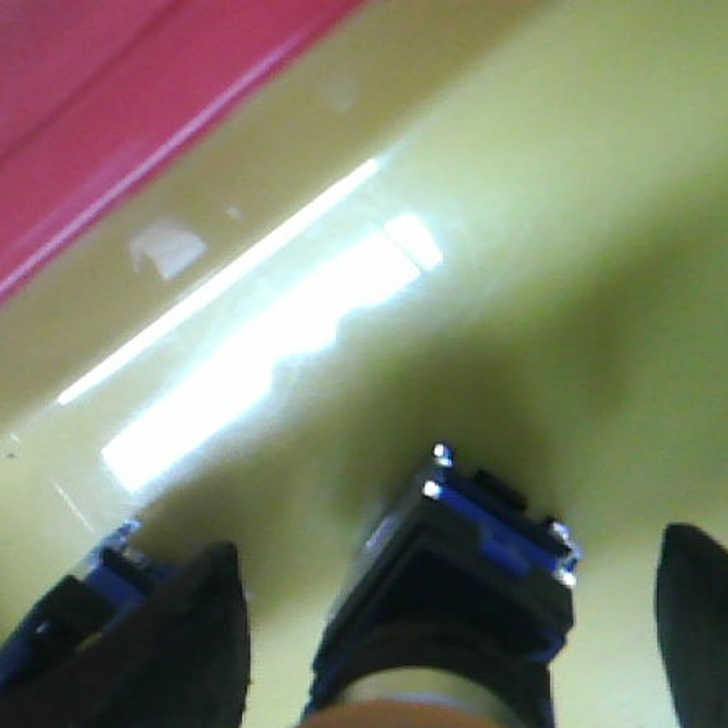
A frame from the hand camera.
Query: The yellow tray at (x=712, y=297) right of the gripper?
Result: yes
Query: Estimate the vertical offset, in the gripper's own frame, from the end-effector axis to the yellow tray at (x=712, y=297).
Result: The gripper's vertical error to the yellow tray at (x=712, y=297), expressed in its own frame, is 3.4 centimetres up.
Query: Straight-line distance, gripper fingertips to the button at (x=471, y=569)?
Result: Estimated at 0.5 centimetres.
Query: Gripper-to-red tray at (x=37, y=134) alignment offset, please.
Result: 7.4 centimetres to the left and 6.0 centimetres up, roughly.
